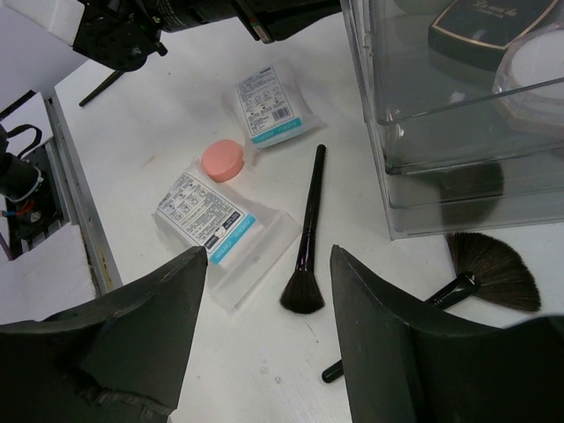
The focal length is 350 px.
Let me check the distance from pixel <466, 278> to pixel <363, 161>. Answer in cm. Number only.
15.9
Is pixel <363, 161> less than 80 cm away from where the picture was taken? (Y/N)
Y
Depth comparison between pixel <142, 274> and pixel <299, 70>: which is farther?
pixel <299, 70>
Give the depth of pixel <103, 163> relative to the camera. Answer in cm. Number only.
54.2
